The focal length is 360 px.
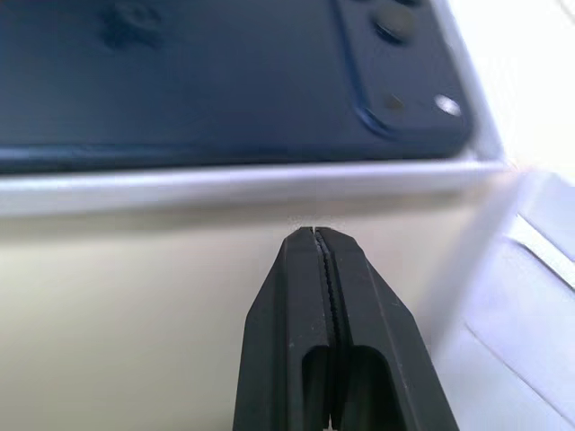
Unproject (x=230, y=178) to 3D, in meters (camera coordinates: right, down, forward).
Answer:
(-0.016, -0.011, 0.105)

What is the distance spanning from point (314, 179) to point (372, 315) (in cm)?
6.0

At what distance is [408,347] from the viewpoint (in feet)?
0.192

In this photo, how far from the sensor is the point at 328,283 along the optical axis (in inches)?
2.79

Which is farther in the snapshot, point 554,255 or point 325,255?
point 554,255

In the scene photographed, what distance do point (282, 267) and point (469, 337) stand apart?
0.314 feet

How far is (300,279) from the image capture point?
0.224ft

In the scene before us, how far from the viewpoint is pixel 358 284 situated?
68 millimetres

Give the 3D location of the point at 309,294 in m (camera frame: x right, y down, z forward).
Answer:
(0.005, 0.015, 0.066)

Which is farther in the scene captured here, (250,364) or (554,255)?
(554,255)

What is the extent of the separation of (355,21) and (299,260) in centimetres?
10.3

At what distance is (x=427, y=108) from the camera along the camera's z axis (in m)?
0.130

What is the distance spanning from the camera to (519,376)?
0.135 meters

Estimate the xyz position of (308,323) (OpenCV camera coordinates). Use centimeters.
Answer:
(0.4, 1.9, 6.0)

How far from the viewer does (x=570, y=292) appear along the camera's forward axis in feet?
0.495

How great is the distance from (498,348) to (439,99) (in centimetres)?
9.7

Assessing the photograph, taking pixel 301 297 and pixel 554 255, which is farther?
pixel 554 255

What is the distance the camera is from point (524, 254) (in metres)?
0.151

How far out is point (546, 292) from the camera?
148mm
